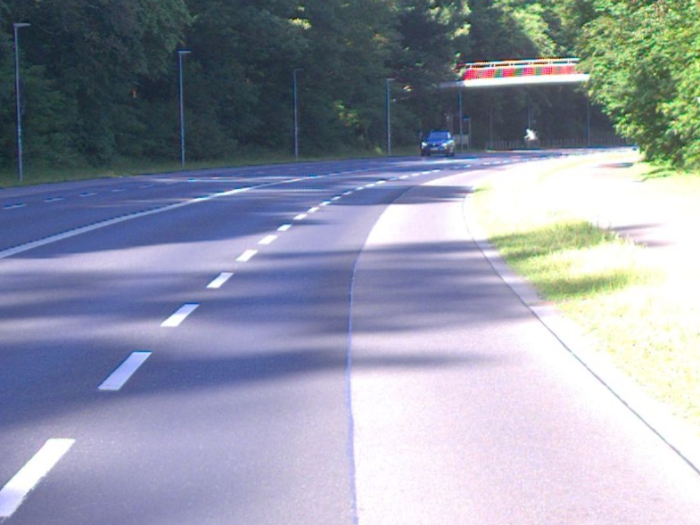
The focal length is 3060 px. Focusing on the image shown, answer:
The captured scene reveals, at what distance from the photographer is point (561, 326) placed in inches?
1016

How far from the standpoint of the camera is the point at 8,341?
22994 millimetres

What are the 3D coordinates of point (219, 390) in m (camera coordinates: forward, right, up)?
(18.96, -0.81, -0.79)

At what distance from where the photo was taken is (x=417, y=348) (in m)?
22.8

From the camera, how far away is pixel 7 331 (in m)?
24.1

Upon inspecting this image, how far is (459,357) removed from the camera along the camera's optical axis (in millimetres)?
21858

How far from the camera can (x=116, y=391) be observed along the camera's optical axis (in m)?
18.8

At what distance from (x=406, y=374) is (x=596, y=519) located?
24.7 ft

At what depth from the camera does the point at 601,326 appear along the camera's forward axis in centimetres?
2552

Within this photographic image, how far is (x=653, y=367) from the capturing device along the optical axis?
20970mm

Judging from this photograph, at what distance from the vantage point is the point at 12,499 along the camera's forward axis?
13.1m

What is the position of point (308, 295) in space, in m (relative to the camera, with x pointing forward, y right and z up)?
(30.17, -0.40, -0.32)

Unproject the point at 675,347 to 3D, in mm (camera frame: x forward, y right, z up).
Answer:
(22517, 2395, -619)
